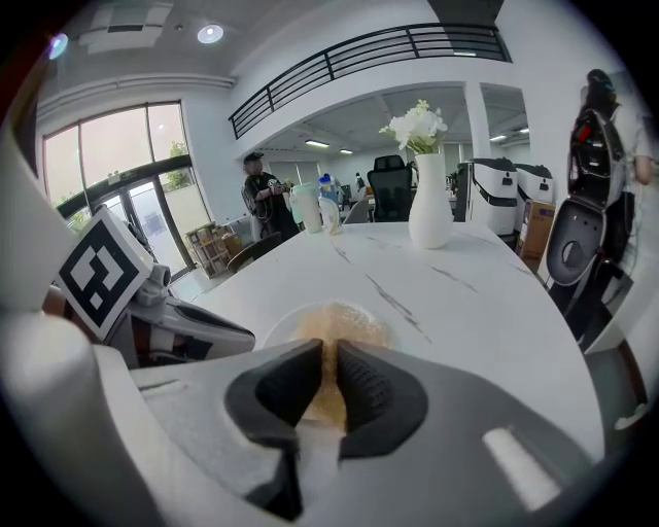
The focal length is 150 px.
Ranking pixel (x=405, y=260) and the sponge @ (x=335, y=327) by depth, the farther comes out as pixel (x=405, y=260).
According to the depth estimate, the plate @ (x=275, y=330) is 0.20 m from the camera.
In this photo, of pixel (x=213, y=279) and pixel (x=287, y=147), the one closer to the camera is pixel (x=213, y=279).
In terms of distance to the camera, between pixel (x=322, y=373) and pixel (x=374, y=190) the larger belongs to pixel (x=374, y=190).
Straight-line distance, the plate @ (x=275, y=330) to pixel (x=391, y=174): 1.94 m.
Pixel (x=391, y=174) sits 1.58 m from the camera.
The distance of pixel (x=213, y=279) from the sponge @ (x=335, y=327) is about 3.09 m.
